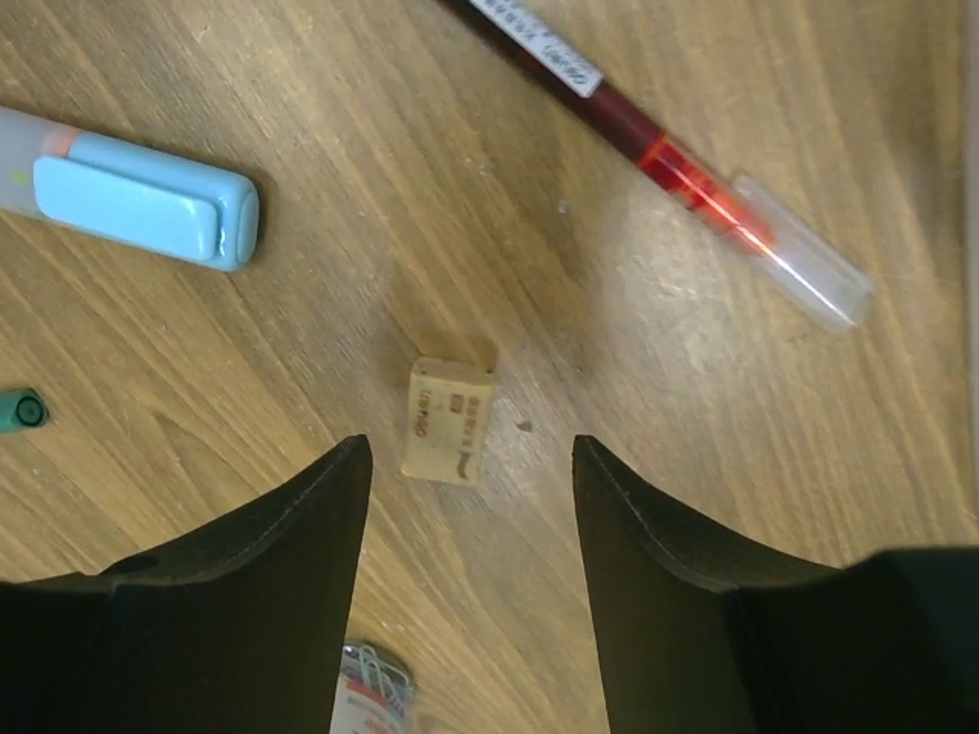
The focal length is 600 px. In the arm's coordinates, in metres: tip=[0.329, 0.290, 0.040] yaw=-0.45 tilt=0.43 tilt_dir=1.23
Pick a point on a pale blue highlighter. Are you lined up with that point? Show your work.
Pale blue highlighter: at (141, 198)
Spot straight below the gripper: (472, 424)
Gap right in the picture ≈ -0.072 m
Gap up in the picture ≈ 0.061 m
Picture right, in the arm's axes = (cos(yaw), sin(yaw)) = (cos(-0.45), sin(-0.45)) = (0.900, -0.435)
Picture up, in the arm's axes = (-sin(yaw), cos(yaw)) = (0.435, 0.900)
Move = gap right × picture right + gap up × picture up = -0.072 × (0.900, -0.435) + 0.061 × (0.435, 0.900) = (-0.038, 0.086) m
Goal = tip + move = (0.329, 0.290) + (-0.038, 0.086) = (0.291, 0.376) m
Distance to move = √((-0.038)² + 0.086²) = 0.094 m
Lined up (within 0.02 m)? 0.094 ≥ 0.02, so no
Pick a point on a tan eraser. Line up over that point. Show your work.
Tan eraser: at (450, 396)
Spot straight below the gripper: (472, 424)
Gap right in the picture ≈ -0.005 m
Gap up in the picture ≈ 0.009 m
Picture right, in the arm's axes = (cos(yaw), sin(yaw)) = (cos(-0.45), sin(-0.45)) = (0.900, -0.435)
Picture up, in the arm's axes = (-sin(yaw), cos(yaw)) = (0.435, 0.900)
Move = gap right × picture right + gap up × picture up = -0.005 × (0.900, -0.435) + 0.009 × (0.435, 0.900) = (-0.001, 0.010) m
Goal = tip + move = (0.329, 0.290) + (-0.001, 0.010) = (0.328, 0.300) m
Distance to move = √((-0.001)² + 0.010²) = 0.010 m
Lined up to begin with (within 0.02 m)? 0.010 < 0.02, so yes
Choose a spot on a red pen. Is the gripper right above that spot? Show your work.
Red pen: at (742, 213)
Spot straight below the gripper: (472, 424)
Gap right in the picture ≈ 0.063 m
Gap up in the picture ≈ 0.055 m
Picture right, in the arm's axes = (cos(yaw), sin(yaw)) = (cos(-0.45), sin(-0.45)) = (0.900, -0.435)
Picture up, in the arm's axes = (-sin(yaw), cos(yaw)) = (0.435, 0.900)
Move = gap right × picture right + gap up × picture up = 0.063 × (0.900, -0.435) + 0.055 × (0.435, 0.900) = (0.081, 0.022) m
Goal = tip + move = (0.329, 0.290) + (0.081, 0.022) = (0.410, 0.312) m
Distance to move = √(0.081² + 0.022²) = 0.084 m
Lined up (within 0.02 m)? 0.084 ≥ 0.02, so no
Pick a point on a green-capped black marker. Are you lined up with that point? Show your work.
Green-capped black marker: at (22, 405)
Spot straight below the gripper: (472, 424)
Gap right in the picture ≈ -0.133 m
Gap up in the picture ≈ -0.001 m
Picture right, in the arm's axes = (cos(yaw), sin(yaw)) = (cos(-0.45), sin(-0.45)) = (0.900, -0.435)
Picture up, in the arm's axes = (-sin(yaw), cos(yaw)) = (0.435, 0.900)
Move = gap right × picture right + gap up × picture up = -0.133 × (0.900, -0.435) + (-0.001) × (0.435, 0.900) = (-0.120, 0.057) m
Goal = tip + move = (0.329, 0.290) + (-0.120, 0.057) = (0.209, 0.347) m
Distance to move = √((-0.120)² + 0.057²) = 0.133 m
Lined up (within 0.02 m)? 0.133 ≥ 0.02, so no
